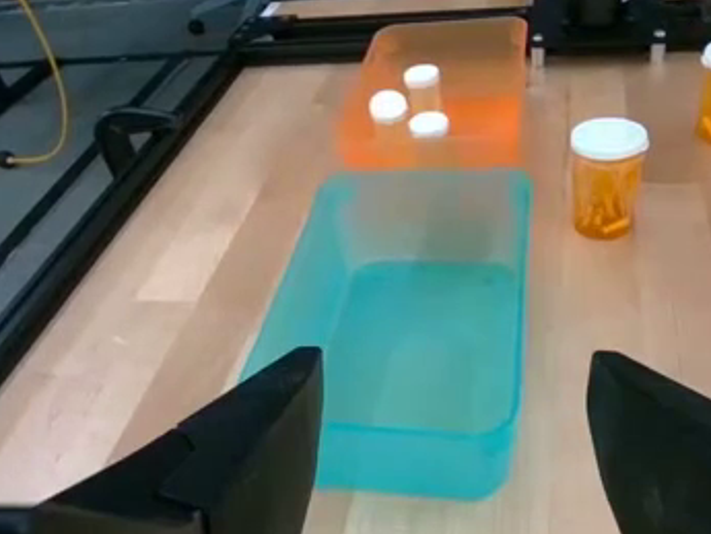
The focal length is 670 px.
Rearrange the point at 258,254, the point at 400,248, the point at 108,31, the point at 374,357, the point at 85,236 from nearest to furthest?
1. the point at 374,357
2. the point at 400,248
3. the point at 258,254
4. the point at 85,236
5. the point at 108,31

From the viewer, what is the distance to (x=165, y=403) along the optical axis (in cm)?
39.4

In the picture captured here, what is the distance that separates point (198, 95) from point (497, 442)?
496 millimetres

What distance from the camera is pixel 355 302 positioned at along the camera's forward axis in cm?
42.7

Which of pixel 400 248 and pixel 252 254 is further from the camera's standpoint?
pixel 252 254

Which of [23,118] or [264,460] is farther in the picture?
[23,118]

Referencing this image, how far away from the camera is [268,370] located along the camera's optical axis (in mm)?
99

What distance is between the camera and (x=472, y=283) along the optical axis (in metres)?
0.42

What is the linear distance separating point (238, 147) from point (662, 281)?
0.37m

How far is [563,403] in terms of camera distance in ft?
1.13

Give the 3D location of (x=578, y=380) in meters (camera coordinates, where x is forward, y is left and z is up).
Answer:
(0.353, -0.120, -0.061)

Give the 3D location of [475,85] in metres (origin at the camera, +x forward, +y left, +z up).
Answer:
(0.530, -0.096, 0.145)

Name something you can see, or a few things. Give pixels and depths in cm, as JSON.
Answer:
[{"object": "table", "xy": [672, 386], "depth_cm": 8.7}, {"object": "teal bin", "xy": [415, 355], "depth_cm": 38.5}]

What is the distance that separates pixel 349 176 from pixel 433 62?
18.7 cm

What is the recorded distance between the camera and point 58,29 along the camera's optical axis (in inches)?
134.50

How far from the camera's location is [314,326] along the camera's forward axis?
0.39m

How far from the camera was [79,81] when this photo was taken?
2898 millimetres

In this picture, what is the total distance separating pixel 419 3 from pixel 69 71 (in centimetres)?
265.7
